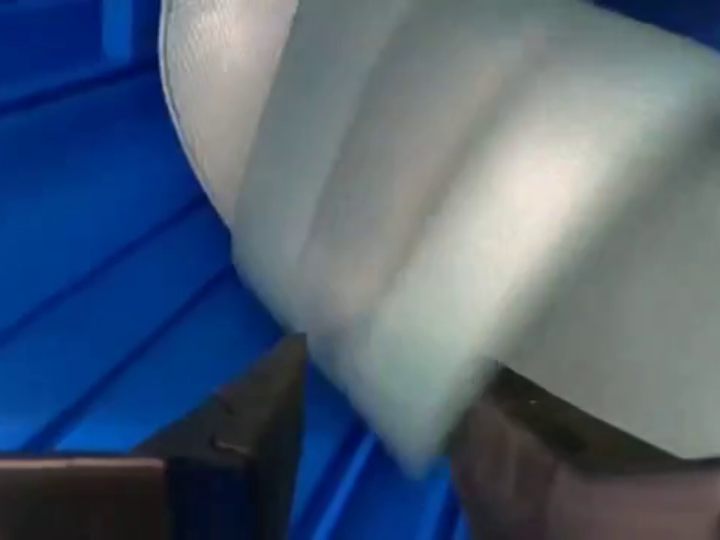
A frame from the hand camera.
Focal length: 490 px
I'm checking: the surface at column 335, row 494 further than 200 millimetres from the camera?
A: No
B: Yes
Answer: A: No
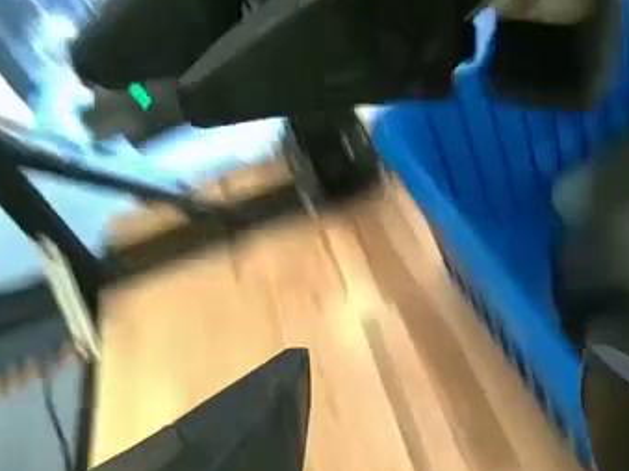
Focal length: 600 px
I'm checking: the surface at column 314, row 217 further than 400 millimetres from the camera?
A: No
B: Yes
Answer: B: Yes
